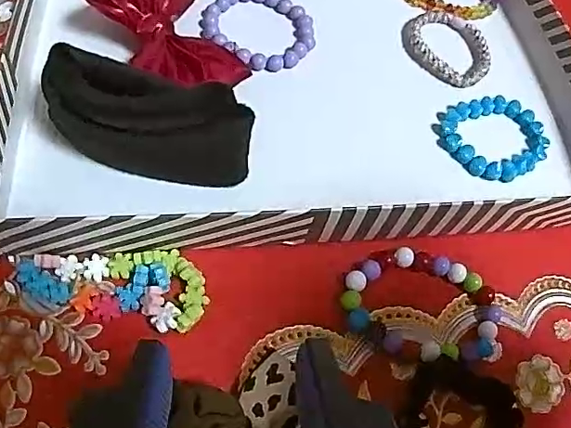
Question: If I'm setting the olive fabric scrunchie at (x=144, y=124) down, will it need more room than the tray at (x=345, y=158)?
A. no B. yes
Answer: A.

Question: If the tray at (x=345, y=158) and the olive fabric scrunchie were each packed in a box cut exactly to size, which box would the tray at (x=345, y=158) go into, the bigger box or the smaller box?
A. the smaller box B. the bigger box
Answer: B.

Question: Reading the photo left to right like a line of English text, do you come to the olive fabric scrunchie before or after the photo's centre?
A. after B. before
Answer: B.

